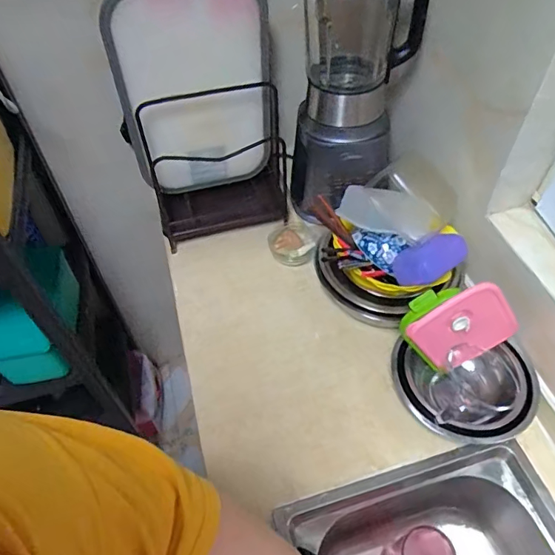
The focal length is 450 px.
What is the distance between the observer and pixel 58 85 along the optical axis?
96.5 cm

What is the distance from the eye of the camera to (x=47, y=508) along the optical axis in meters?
0.248

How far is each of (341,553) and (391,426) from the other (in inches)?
8.80

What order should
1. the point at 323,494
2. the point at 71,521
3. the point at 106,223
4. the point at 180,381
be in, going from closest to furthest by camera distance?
the point at 71,521 → the point at 323,494 → the point at 106,223 → the point at 180,381

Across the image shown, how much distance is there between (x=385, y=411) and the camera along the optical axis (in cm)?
76.5

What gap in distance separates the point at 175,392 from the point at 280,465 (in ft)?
2.903

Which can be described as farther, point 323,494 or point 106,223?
point 106,223

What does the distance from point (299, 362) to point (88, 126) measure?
734mm

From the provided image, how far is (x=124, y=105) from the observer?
0.950 metres

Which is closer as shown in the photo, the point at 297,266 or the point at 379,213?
the point at 379,213

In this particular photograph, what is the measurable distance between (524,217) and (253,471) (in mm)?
604

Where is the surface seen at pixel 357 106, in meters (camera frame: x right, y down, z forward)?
(0.144, -0.308, 0.821)

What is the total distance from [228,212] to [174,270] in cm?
17.1

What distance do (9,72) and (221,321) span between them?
0.710 metres

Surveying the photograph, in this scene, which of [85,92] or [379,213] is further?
[85,92]

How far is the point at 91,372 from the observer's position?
891 millimetres

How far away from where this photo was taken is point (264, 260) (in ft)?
3.154

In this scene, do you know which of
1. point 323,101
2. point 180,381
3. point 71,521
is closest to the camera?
point 71,521

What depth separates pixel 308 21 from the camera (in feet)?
2.466

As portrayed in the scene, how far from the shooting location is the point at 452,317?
0.672 m

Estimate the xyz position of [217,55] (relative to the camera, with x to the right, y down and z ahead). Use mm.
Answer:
(-125, -462, 943)

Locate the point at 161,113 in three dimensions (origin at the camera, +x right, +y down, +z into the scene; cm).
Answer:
(-21.3, -30.1, 83.5)

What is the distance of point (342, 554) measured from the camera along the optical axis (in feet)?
2.435
